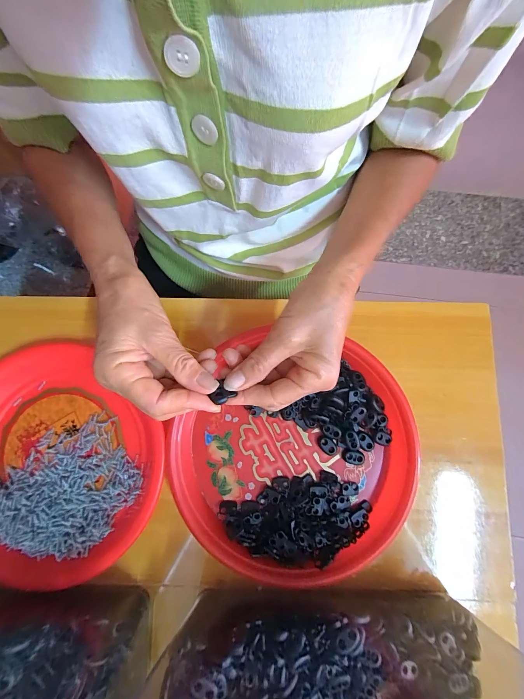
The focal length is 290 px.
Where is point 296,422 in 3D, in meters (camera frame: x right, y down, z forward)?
(0.037, 0.077, 0.307)

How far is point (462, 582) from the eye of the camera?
325mm

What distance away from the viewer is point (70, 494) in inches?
11.52

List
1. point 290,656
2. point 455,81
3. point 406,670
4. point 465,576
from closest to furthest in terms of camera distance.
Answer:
point 455,81
point 290,656
point 406,670
point 465,576

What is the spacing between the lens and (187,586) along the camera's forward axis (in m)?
0.385

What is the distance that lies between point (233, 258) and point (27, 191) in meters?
0.622

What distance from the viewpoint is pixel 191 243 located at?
305mm

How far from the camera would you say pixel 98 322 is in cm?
21.3

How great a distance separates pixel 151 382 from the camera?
8.02 inches

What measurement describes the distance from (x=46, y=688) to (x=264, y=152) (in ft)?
1.378

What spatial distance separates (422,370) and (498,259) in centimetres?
72.9

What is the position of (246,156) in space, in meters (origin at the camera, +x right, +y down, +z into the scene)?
(-0.010, -0.131, 0.195)

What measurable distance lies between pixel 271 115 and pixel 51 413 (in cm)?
34.7

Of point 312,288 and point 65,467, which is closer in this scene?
point 312,288

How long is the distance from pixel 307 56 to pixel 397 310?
0.381 meters

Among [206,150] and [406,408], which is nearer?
[206,150]

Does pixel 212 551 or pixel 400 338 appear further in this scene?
pixel 400 338

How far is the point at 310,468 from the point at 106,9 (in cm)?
35.4

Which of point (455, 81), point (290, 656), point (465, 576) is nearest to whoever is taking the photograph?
point (455, 81)

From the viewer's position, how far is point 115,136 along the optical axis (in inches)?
7.65

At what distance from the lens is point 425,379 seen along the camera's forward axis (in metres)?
0.418

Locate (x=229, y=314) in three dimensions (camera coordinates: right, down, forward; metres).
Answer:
(-0.039, -0.041, 0.338)

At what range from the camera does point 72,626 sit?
0.806 feet
